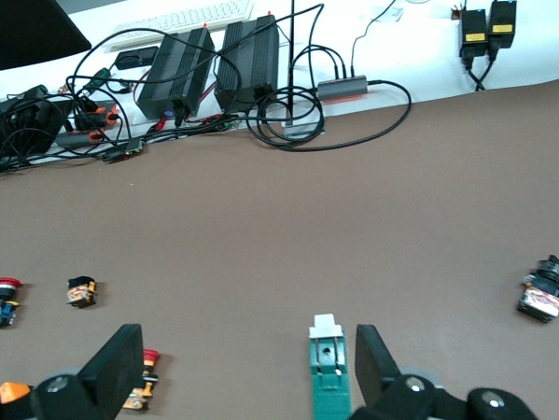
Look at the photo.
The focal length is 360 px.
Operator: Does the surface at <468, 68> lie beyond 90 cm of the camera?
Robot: No.
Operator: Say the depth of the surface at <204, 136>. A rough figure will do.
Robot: 74 cm.
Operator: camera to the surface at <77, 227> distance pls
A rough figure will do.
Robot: 69 cm.
